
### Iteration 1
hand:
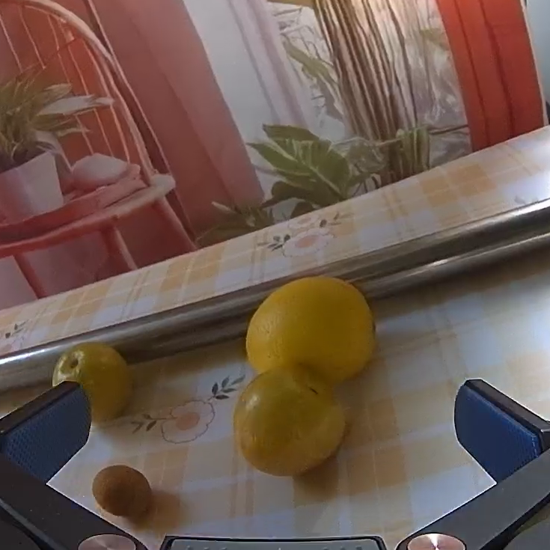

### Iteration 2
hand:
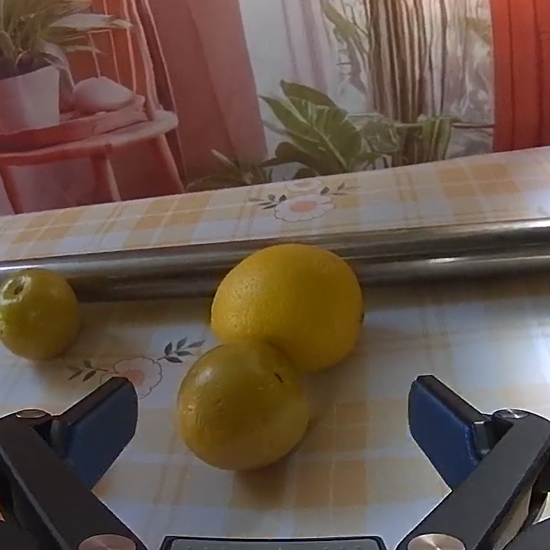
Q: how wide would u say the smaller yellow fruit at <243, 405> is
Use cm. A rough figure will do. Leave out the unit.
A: 5
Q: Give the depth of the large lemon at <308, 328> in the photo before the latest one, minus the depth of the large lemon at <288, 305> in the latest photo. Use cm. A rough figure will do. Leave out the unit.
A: 4
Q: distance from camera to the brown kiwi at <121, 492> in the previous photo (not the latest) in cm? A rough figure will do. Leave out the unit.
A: 23
